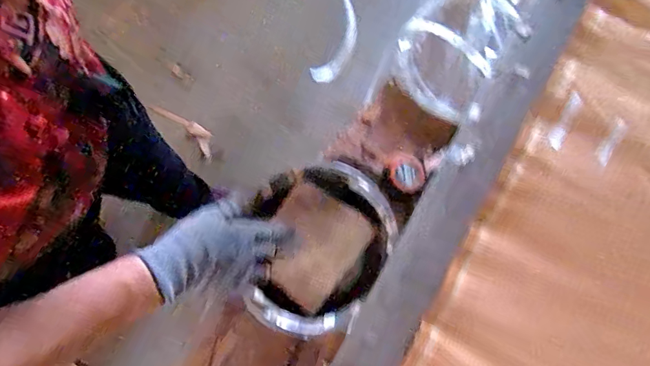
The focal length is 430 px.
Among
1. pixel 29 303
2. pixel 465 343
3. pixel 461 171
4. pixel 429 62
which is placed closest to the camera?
pixel 29 303

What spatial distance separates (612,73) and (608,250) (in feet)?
0.598

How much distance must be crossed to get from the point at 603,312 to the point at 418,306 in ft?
0.555

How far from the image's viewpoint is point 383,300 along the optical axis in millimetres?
407

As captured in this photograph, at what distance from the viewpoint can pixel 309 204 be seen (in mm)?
549

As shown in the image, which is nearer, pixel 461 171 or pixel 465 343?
pixel 465 343

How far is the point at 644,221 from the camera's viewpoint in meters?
0.412

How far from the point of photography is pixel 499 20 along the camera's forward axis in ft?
2.112

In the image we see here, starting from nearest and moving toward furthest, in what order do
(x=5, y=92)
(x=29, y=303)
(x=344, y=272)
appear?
(x=5, y=92)
(x=29, y=303)
(x=344, y=272)

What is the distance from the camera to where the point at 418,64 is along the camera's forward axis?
623 mm

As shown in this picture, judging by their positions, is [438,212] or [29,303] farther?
[438,212]

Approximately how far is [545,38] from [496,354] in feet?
1.056

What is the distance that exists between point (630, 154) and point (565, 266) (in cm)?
13.2

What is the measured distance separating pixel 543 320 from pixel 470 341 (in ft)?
0.233

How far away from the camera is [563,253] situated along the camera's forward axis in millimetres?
407

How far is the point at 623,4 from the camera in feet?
1.491

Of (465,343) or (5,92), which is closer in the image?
(5,92)

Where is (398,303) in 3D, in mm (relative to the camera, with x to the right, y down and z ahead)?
(69, 113, 403)

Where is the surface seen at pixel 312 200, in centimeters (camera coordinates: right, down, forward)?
(-1.6, 2.3, 54.9)

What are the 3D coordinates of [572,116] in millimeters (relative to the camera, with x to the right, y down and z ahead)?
(248, -66, 429)

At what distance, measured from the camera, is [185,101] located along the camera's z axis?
1.319m

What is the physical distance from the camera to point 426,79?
0.617 metres

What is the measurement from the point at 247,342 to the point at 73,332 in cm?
25.1
